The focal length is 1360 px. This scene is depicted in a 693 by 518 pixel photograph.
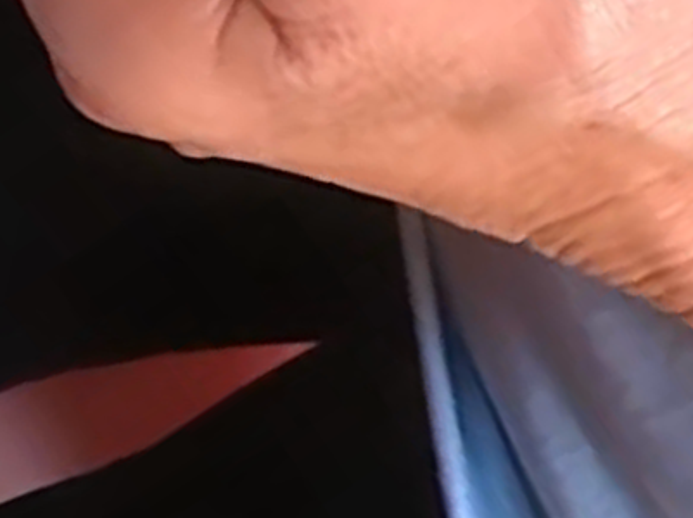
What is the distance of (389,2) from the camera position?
12.2 cm

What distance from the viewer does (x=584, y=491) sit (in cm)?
26.3

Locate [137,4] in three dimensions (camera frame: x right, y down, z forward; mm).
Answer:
(-21, -25, 133)

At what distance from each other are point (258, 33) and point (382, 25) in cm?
1.3

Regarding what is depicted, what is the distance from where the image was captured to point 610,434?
0.826 feet

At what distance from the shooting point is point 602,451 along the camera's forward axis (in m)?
0.257

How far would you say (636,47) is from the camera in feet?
0.406

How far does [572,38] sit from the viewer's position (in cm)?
12.3

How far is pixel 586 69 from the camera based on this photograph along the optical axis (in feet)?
0.408

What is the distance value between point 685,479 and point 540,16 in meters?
0.135

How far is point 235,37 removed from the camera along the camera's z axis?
131mm

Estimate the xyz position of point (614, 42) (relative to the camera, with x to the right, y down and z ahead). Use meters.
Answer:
(0.024, -0.019, 0.123)

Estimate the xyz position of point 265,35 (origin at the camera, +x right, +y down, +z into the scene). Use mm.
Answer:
(-8, -21, 129)

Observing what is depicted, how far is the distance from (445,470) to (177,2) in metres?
0.173

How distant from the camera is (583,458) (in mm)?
262
